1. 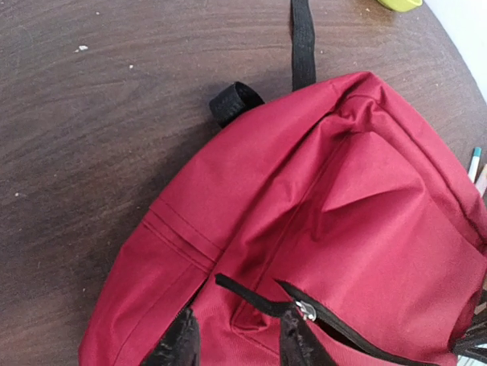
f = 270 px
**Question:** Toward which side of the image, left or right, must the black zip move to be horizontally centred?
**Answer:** left

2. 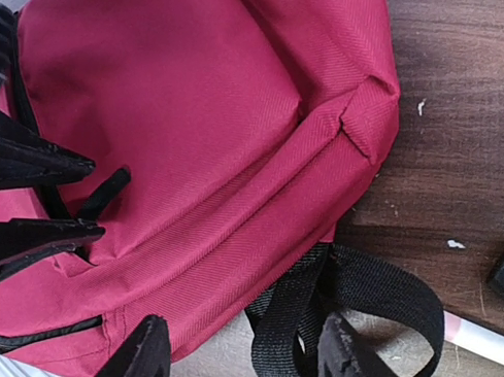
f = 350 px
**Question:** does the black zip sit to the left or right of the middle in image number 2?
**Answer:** left

